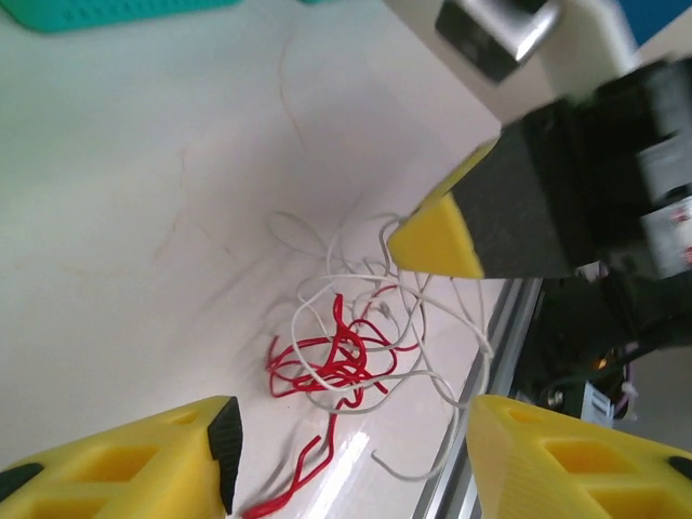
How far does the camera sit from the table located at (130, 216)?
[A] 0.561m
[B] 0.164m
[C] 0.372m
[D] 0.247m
D
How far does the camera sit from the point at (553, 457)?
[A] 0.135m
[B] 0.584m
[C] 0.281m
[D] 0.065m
D
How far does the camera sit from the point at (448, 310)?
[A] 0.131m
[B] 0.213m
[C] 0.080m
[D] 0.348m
D
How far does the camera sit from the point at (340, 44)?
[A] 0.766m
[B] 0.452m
B
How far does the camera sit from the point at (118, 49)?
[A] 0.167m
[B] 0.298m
B
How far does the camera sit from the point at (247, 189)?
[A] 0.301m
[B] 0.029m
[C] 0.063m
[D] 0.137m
A
